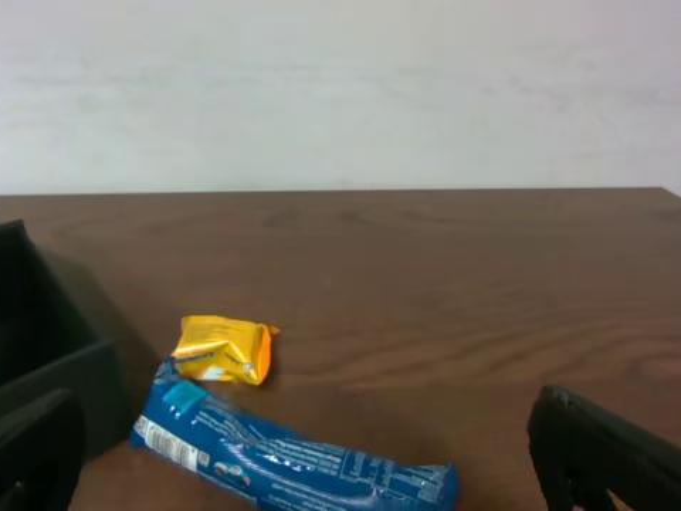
Q1. how long the yellow packet @ (220, 354) in real life
A1. 61 millimeters.

Q2. open gripper how much for the yellow packet @ (220, 354)?
A2. 41 millimeters.

Q3. How much distance separates the camera from the yellow packet @ (220, 354)?
A3. 308 millimeters.

Q4. what depth is the blue packet @ (287, 473) at
A4. 222 millimeters.

